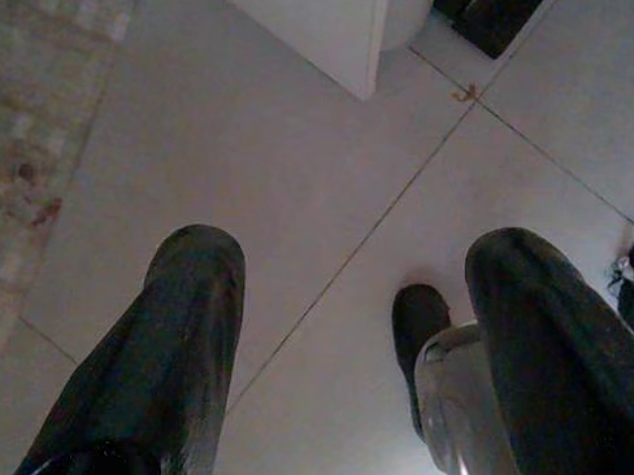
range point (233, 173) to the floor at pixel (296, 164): 78mm
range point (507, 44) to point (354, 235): 280mm
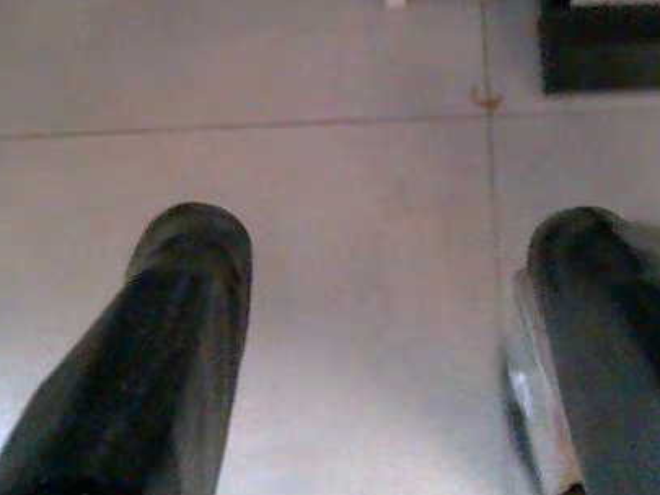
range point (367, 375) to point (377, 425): 42mm
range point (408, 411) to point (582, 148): 267mm
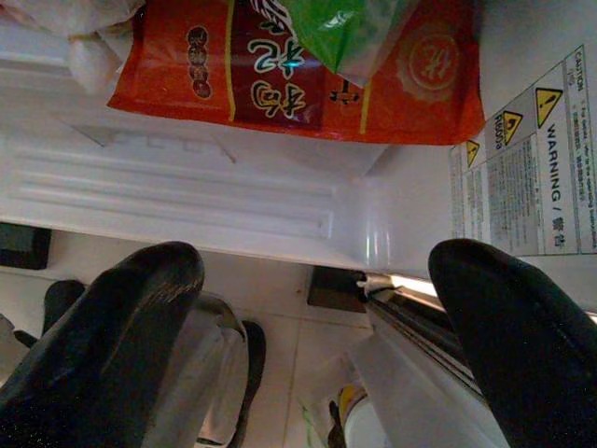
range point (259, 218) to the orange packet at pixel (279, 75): 279mm
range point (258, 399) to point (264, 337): 105mm
